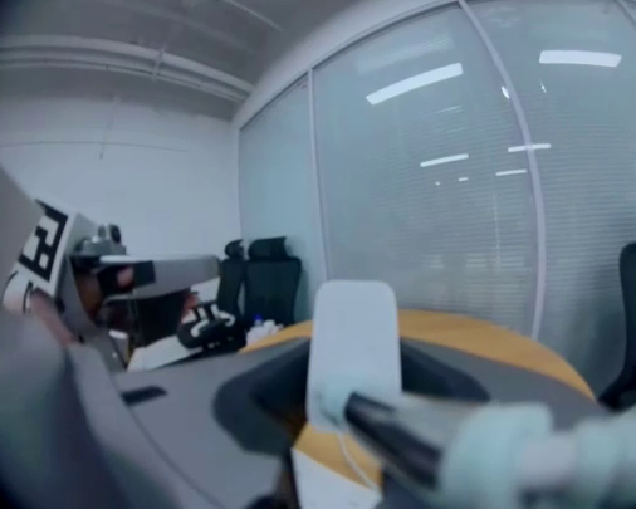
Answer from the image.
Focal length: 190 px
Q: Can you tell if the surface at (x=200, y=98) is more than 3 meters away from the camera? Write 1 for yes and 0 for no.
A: 0
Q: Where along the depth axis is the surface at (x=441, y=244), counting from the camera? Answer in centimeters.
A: 69.4 centimeters
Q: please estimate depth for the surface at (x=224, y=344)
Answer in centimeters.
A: 155.4 centimeters
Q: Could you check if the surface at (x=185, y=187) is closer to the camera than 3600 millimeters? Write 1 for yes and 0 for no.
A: 1
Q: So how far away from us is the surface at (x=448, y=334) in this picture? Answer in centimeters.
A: 53.2 centimeters
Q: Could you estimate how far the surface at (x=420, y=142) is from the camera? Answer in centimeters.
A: 68.4 centimeters
